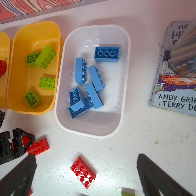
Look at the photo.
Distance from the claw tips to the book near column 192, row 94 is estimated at 273 mm.
